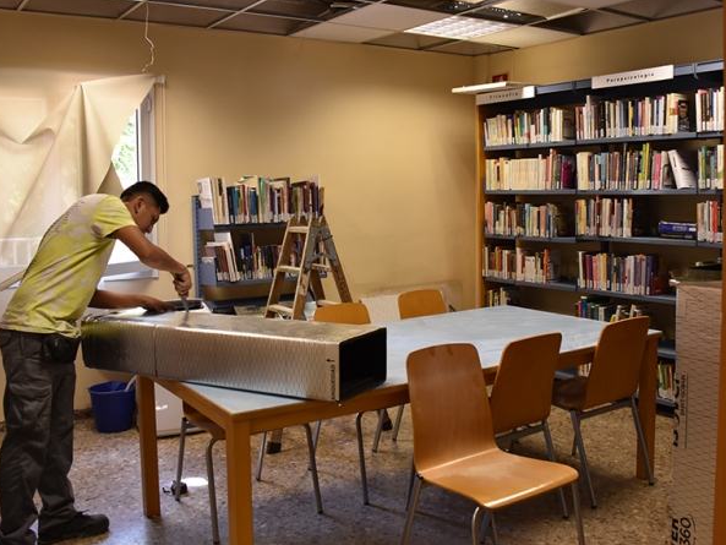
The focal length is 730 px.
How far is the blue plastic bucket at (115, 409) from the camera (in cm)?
455.1
